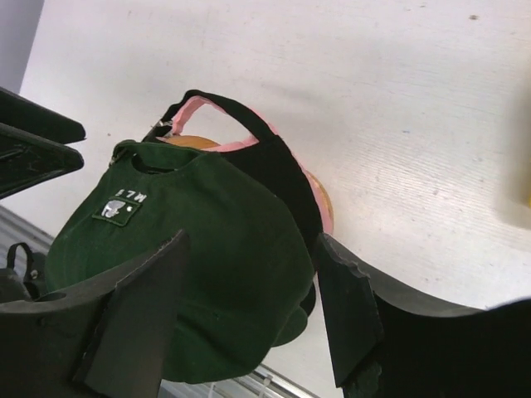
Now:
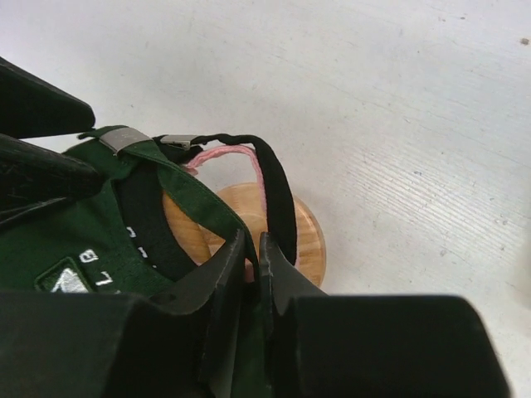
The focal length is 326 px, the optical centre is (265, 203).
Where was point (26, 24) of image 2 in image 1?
[60, 63]
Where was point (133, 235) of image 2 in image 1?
moved
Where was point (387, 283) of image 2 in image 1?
[394, 225]
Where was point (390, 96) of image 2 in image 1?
[375, 75]
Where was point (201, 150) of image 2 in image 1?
moved
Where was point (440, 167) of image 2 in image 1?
[422, 124]
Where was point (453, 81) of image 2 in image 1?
[423, 56]
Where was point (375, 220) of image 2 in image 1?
[377, 175]
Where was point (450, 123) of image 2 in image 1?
[425, 88]
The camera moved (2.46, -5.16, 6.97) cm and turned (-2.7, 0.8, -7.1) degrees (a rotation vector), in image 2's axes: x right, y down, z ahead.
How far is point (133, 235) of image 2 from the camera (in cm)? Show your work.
Match in image 1: it moved, so can't triangulate
Depth by eye ≈ 14.5 cm
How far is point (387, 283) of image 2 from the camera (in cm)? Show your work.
Match in image 1: (394, 225)
Lens distortion: small
Corrected for the turn = (394, 225) rotated by (2.7, -0.8, 7.1) degrees = (386, 225)
Shift in y = 225 - 283 = -58 px
Pixels from centre = 225 - 203 = 22 px
Depth = (focal length * move down - pixels from centre * move ahead) / shift = (326 * (-5.16) - 22 * 6.97) / (-58) = (-1682.16 - 153.34) / (-58) = -1835.5 / (-58) = 31.6 cm
